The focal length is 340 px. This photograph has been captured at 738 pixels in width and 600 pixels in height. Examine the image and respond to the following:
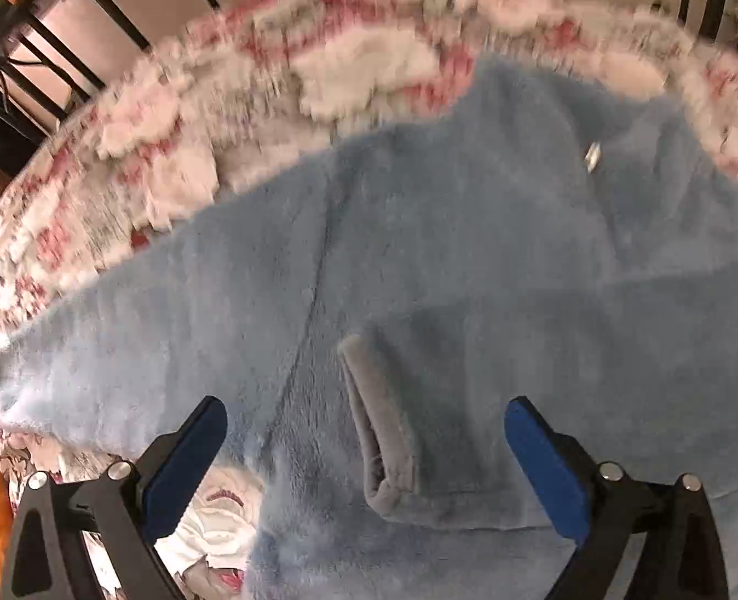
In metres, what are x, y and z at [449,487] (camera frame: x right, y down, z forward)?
(0.035, 0.080, 0.128)

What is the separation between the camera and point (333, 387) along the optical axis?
147mm

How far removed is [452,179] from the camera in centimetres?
15.9

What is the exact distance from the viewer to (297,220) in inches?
6.42

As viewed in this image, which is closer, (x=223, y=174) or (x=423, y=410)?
(x=423, y=410)

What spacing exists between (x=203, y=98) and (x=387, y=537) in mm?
321

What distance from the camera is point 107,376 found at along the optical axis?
0.175m

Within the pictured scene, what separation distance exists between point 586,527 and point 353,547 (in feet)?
0.388

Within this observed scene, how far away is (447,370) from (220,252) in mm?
127

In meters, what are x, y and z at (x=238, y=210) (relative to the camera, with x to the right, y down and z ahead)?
(-0.070, -0.048, 0.169)

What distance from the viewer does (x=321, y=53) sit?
0.208 meters

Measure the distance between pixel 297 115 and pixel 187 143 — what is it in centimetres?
8.8

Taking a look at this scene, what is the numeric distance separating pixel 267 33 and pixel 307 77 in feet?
0.263

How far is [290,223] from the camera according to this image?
0.536ft

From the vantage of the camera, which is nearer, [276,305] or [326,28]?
[276,305]

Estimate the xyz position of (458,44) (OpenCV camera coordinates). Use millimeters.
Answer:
(66, -189, 193)

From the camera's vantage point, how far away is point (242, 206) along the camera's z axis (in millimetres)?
169

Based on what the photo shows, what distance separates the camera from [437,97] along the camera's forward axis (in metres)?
0.188

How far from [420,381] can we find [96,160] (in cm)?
34.5

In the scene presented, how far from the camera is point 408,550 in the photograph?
0.413 feet

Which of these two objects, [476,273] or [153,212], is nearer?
[476,273]
